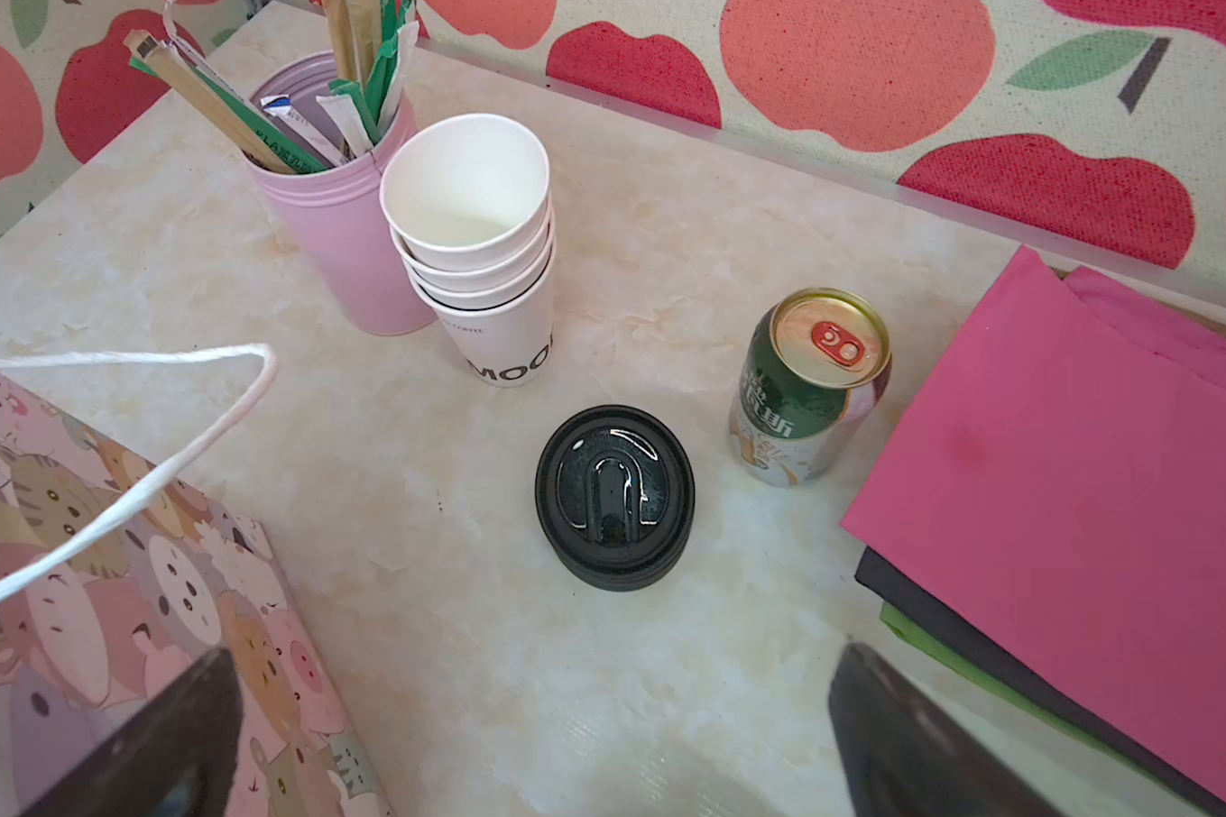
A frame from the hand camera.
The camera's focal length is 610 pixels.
Which vertical rule-of-thirds line is the pink paper near (1147,529) farther from: left or right? Answer: Left
Facing the lens head-on, would the pink paper near (1147,529) be off to your left or right? Answer: Left
